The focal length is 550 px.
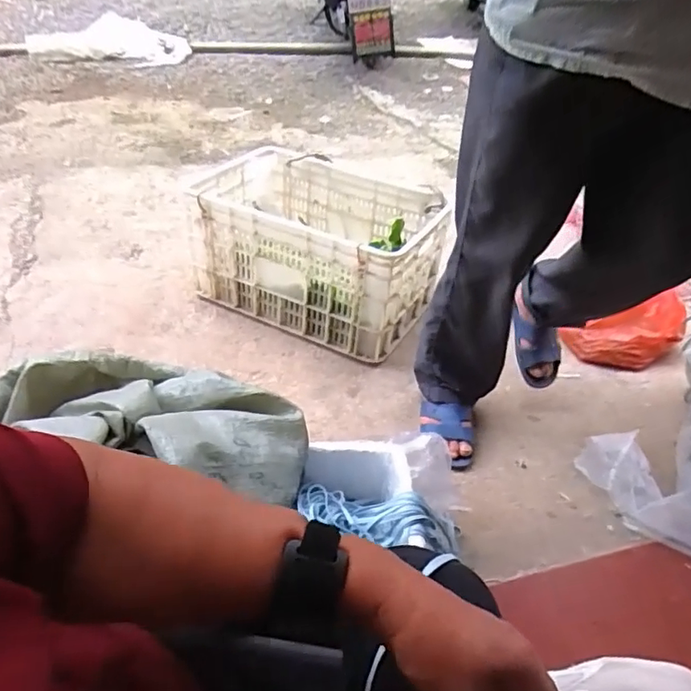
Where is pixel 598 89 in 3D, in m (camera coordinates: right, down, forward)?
(0.312, -0.315, 0.716)

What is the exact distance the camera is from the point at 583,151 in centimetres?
78.8

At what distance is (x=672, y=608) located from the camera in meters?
0.88

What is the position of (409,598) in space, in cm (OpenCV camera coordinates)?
(3.5, 13.9, 29.4)

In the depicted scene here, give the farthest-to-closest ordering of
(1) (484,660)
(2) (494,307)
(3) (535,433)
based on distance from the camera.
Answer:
(3) (535,433), (2) (494,307), (1) (484,660)

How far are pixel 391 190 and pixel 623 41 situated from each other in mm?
868

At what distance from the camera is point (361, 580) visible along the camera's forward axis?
298 mm

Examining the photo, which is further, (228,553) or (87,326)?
(87,326)

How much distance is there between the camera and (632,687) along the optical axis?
34.7cm

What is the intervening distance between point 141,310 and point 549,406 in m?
1.10

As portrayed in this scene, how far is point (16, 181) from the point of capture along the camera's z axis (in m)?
2.10

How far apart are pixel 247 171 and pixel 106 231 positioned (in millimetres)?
556

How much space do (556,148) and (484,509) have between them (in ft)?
2.04

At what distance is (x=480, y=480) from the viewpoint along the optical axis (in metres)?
1.09

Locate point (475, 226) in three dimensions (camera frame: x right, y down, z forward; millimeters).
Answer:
(211, -192, 921)

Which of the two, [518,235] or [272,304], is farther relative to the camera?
[272,304]

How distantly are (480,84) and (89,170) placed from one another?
1.82m

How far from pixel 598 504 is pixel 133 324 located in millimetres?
1191

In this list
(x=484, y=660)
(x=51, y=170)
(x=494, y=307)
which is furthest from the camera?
(x=51, y=170)

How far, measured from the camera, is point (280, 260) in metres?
1.39

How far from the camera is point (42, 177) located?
221.5 cm

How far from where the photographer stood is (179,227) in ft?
6.18

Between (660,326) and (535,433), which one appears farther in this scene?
(660,326)
